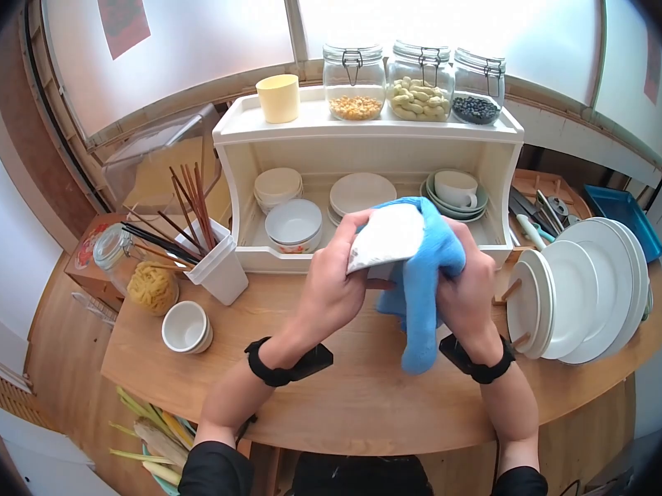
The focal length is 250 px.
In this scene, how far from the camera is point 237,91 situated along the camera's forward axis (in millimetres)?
500

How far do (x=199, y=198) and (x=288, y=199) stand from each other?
0.657 feet

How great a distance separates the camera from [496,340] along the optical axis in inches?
9.08

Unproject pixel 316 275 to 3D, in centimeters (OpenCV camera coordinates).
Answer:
(-1.4, 2.6, 24.2)

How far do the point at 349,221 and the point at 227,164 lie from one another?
315 mm

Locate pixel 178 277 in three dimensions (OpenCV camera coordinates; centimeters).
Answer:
(-35.0, 6.9, 50.7)

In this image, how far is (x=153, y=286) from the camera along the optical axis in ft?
1.364

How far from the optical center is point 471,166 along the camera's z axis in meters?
0.558

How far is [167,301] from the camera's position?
0.447 m

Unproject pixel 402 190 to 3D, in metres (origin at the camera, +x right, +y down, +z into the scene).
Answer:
(0.182, -0.145, 0.615)

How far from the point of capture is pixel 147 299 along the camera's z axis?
1.329 ft

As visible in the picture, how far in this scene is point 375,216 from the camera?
0.245 metres

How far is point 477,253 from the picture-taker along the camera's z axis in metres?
0.217

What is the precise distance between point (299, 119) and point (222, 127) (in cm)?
14.2

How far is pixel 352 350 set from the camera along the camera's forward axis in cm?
40.7

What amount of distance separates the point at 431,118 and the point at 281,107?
259mm

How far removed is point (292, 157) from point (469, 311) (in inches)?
20.87
